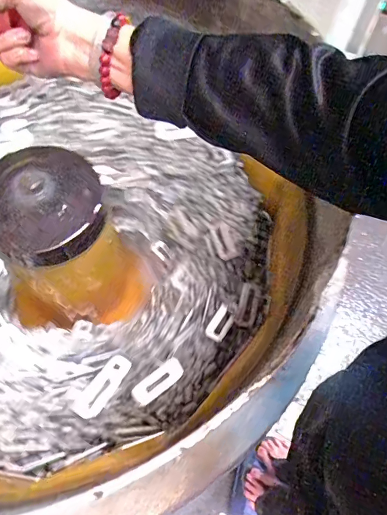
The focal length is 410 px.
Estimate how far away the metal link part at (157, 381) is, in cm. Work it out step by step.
Edges: (134, 400), (180, 364)
Physical size ≈ 7.4 cm
Apparent size = √((180 - 134)² + (400 - 364)²) = 58 px
Depth = focal length · physical size / apparent size = 410 · 7.4 / 58 = 52.3 cm
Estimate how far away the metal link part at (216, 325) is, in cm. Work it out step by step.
Edges: (226, 306), (206, 336)
Physical size ≈ 5.1 cm
Apparent size = √((226 - 206)² + (336 - 306)²) = 36 px
Depth = focal length · physical size / apparent size = 410 · 5.1 / 36 = 58.1 cm
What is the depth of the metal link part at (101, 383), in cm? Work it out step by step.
Edges: (127, 359), (78, 416)
Physical size ≈ 9.5 cm
Apparent size = √((127 - 78)² + (416 - 359)²) = 75 px
Depth = focal length · physical size / apparent size = 410 · 9.5 / 75 = 51.9 cm
